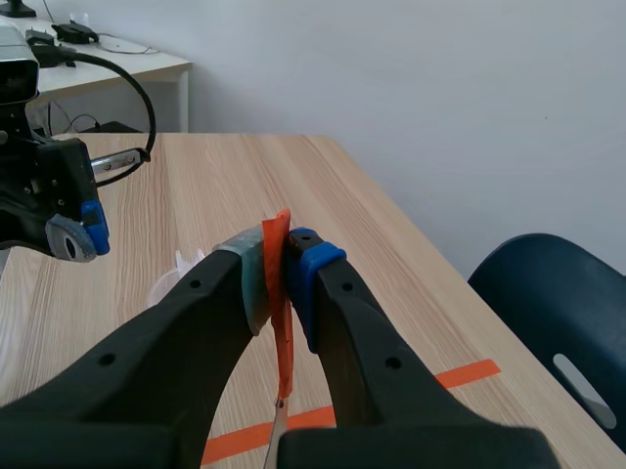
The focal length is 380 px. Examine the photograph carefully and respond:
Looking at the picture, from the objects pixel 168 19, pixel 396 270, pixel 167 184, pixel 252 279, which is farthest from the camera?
pixel 168 19

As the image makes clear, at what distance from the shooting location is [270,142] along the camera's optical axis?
85.9 cm

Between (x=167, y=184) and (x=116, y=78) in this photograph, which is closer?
(x=167, y=184)

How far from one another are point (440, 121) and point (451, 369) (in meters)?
0.655

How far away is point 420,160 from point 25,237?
0.883 metres

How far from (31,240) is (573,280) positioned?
0.647 meters

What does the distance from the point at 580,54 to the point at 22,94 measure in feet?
2.887

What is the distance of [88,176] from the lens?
0.261 m

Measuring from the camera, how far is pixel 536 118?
0.808 m

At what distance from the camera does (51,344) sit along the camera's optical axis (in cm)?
38.6

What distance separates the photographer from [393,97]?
95.2 cm

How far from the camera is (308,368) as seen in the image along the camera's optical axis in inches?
16.20

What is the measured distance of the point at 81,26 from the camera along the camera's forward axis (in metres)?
1.243

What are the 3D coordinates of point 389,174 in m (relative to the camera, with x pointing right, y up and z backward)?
(0.194, 0.160, -1.056)

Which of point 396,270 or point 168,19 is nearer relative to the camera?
point 396,270

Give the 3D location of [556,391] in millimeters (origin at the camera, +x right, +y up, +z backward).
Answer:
(274, -184, -437)

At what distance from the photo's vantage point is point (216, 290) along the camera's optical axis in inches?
3.43

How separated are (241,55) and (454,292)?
94.2cm

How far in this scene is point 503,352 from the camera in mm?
473

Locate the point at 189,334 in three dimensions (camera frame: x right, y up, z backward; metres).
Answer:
(-0.027, -0.021, -0.078)

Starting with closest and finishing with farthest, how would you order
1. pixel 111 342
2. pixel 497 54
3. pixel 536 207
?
pixel 111 342, pixel 497 54, pixel 536 207

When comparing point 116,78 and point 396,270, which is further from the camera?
point 116,78

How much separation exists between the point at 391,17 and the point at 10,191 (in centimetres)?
86.5
